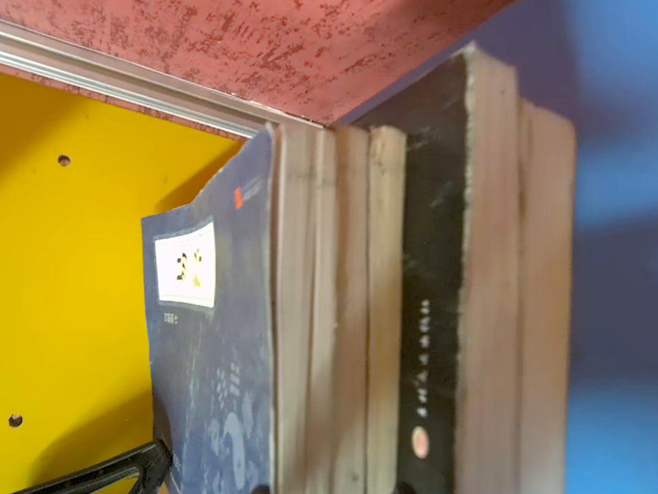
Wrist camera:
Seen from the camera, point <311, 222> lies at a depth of 0.109 meters.
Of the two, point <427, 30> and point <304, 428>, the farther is point <427, 30>.
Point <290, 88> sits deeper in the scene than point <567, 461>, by 0.420 meters.
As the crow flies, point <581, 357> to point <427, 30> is 0.319 meters.
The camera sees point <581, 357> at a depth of 0.115 meters.
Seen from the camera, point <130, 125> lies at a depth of 0.266 meters.
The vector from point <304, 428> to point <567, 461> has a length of 0.066 meters.
